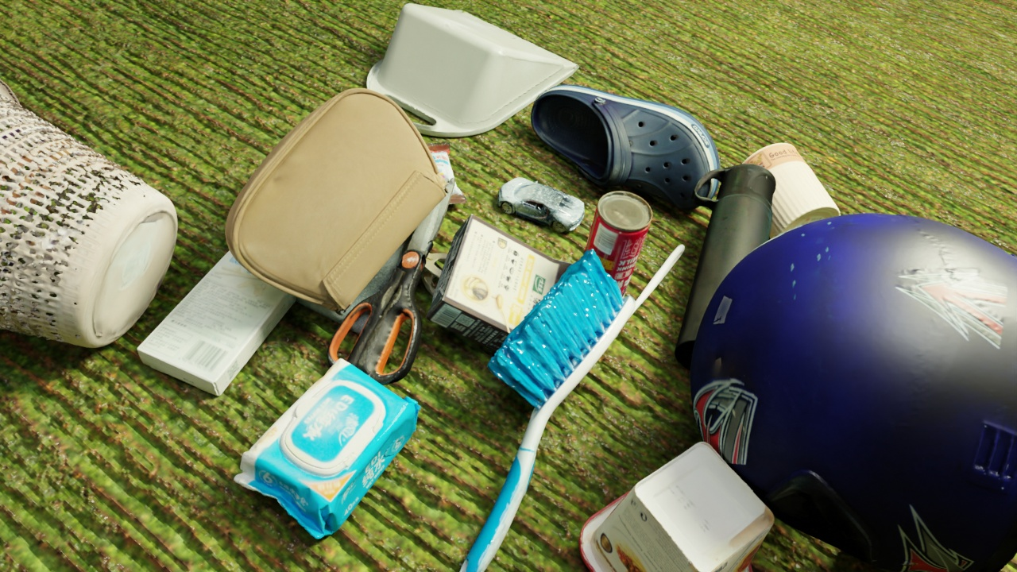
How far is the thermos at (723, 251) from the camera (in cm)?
76.8
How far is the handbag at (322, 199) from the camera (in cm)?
69.0
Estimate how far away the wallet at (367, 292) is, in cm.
73.5
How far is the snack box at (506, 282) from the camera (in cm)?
72.4
